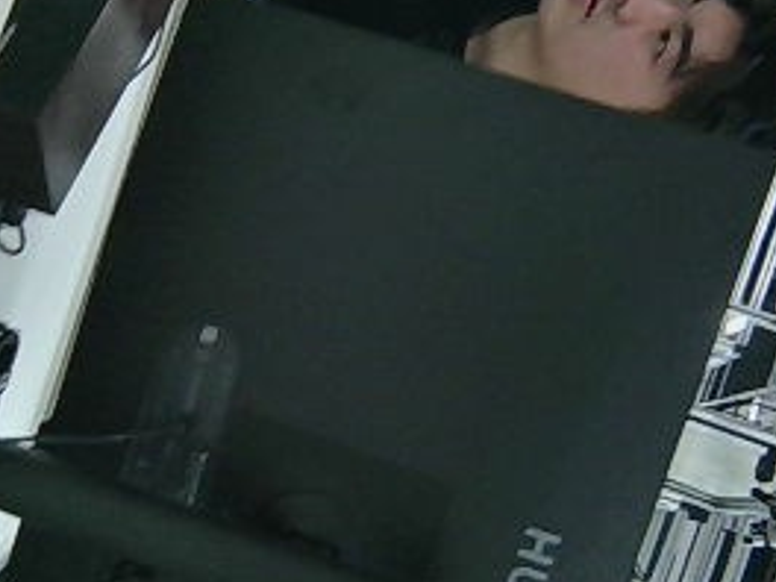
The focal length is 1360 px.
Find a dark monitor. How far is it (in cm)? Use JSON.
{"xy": [462, 271], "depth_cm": 69.0}
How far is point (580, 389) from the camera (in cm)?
68.1
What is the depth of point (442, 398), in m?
0.693
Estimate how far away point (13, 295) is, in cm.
90.1
